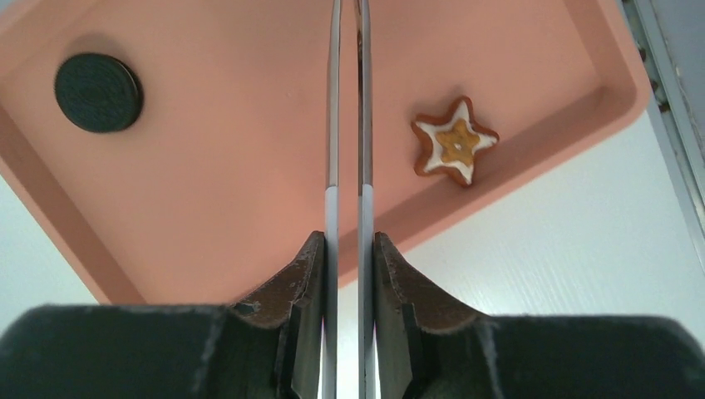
[request] From the tips of the fingers, how far forward along the approach axis is the salmon-pink tray located at (175, 203) in mm? Digits only.
[reply] 63
[request] How far from the tips of my gripper is the black disc located at (96, 83) in mm? Digits only.
[reply] 179
[request] Horizontal alignment with the salmon-pink tray located at (175, 203) requires moving which way, left or right?
[reply] left
